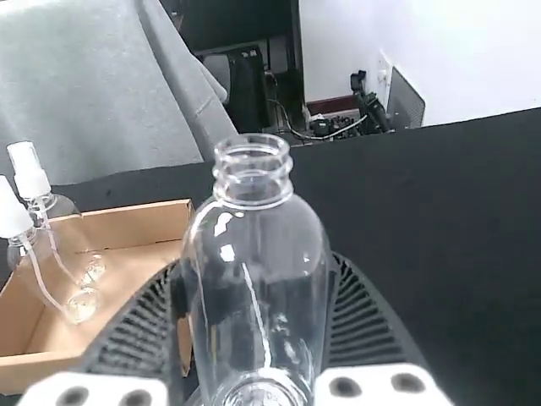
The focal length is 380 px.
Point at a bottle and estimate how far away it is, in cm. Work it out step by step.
Location: (256, 257)
Edges: (183, 270), (327, 270)
Size in the image = 327 − 183 = 144 px
Actual size ≈ 4.2 cm
Distance = focal length × actual size / size in the image = 380 × 4.2 / 144 = 11.1 cm
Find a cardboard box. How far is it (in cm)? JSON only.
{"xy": [138, 238], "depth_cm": 40.0}
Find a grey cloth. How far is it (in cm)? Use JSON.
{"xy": [104, 85], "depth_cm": 55.2}
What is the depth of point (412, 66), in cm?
99.1
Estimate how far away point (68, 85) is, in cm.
55.4
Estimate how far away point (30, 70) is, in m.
0.544
